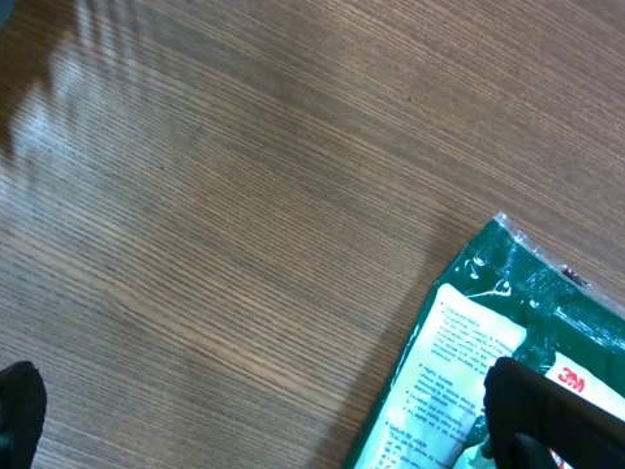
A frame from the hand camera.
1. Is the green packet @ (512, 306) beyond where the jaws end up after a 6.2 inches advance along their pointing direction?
no
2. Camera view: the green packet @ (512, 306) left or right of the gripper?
right
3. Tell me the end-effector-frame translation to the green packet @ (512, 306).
5.3 inches to the right, 2.5 inches down and 4.6 inches forward
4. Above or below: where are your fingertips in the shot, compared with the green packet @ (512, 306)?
below
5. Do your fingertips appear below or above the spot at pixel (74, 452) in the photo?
above
